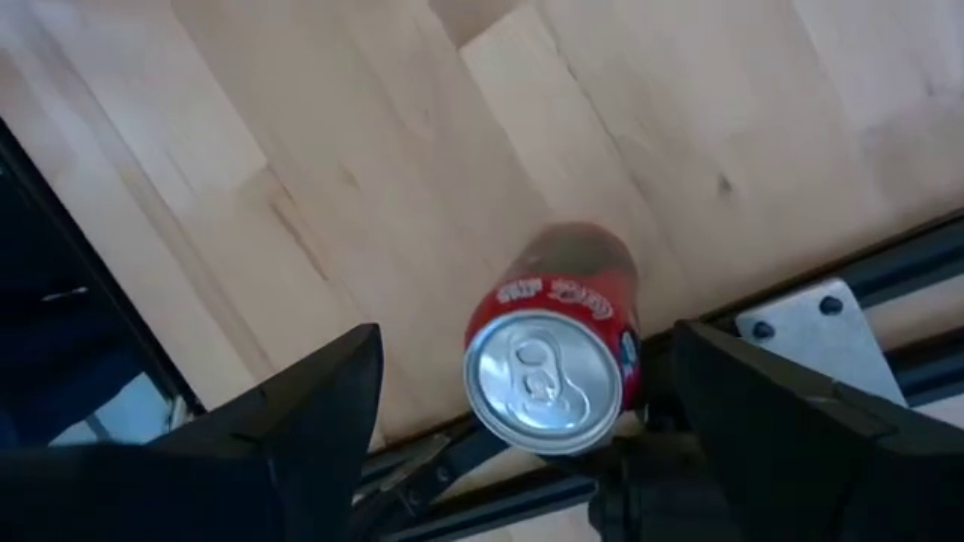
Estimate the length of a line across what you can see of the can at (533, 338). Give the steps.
Actual span ≈ 5.9 cm
Edges: (466, 338), (637, 338)
Span in pixels = 637 − 466 = 171 px
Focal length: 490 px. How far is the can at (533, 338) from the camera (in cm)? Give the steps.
Depth = focal length × actual span ÷ span in pixels = 490 × 5.9 ÷ 171 = 16.9 cm
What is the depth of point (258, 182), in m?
0.32
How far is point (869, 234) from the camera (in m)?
0.23
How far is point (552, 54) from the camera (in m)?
0.25
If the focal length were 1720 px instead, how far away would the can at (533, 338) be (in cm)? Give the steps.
Depth = focal length × actual span ÷ span in pixels = 1720 × 5.9 ÷ 171 = 59.3 cm
